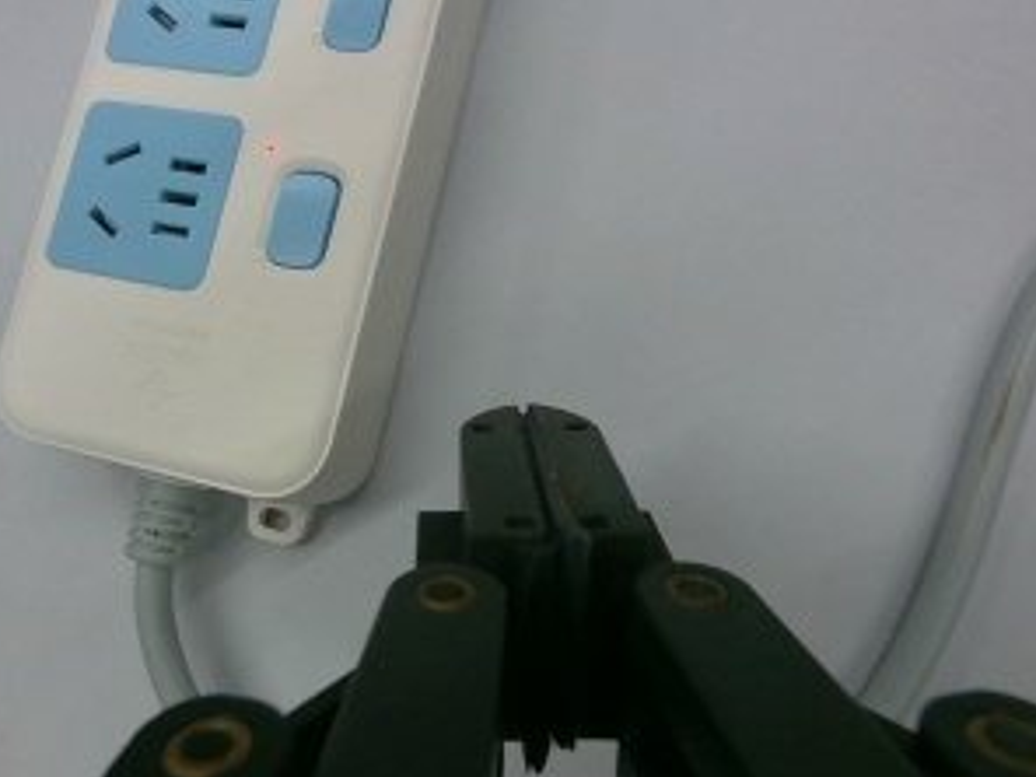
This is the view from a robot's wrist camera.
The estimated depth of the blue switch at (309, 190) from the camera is 5.4 inches.
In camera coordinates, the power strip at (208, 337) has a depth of 5.4 inches.
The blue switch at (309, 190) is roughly 0.4 inches across.
